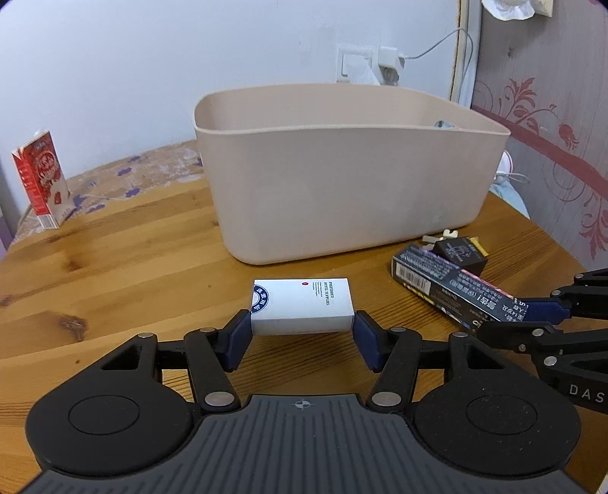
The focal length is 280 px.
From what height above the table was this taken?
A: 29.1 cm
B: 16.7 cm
B
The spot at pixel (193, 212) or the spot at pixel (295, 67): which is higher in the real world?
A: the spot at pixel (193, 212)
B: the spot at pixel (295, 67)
B
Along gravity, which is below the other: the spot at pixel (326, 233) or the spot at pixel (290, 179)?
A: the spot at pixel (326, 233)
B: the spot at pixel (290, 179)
A
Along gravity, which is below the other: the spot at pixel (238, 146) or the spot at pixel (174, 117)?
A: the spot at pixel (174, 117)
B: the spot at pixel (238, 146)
A
